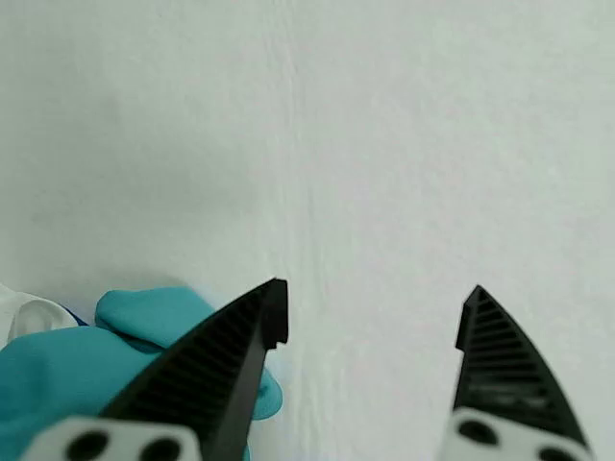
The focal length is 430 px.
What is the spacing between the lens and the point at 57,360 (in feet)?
0.63

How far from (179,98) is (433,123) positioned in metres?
0.15

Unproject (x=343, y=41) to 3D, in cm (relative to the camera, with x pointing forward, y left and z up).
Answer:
(24.8, -2.0, 10.7)

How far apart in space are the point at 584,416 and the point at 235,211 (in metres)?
0.22

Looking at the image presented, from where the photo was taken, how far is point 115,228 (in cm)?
27.1

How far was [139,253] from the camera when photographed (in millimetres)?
269

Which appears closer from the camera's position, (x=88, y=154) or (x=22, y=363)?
(x=22, y=363)

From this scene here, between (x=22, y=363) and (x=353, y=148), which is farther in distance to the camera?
(x=353, y=148)

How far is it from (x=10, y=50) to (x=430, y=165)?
276 mm

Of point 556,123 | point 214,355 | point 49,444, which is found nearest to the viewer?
point 49,444

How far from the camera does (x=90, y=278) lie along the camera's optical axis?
27.5 centimetres

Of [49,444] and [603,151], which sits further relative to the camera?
[603,151]

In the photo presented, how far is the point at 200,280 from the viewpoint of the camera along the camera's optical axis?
0.26 meters

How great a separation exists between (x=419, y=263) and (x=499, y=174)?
65 millimetres

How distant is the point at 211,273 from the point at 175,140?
0.08m

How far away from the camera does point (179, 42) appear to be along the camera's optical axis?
0.862 feet

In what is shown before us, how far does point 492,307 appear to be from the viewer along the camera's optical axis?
0.364 ft

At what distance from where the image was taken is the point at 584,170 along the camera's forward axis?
0.23 meters

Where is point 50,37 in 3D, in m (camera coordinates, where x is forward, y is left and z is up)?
(0.276, 0.163, 0.121)

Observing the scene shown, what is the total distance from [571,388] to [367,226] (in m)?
0.14

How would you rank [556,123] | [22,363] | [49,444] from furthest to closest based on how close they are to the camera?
[556,123] > [22,363] > [49,444]

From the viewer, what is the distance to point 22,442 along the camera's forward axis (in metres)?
0.18

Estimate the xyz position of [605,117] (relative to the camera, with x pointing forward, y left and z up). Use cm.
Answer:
(22.9, -15.7, 5.8)
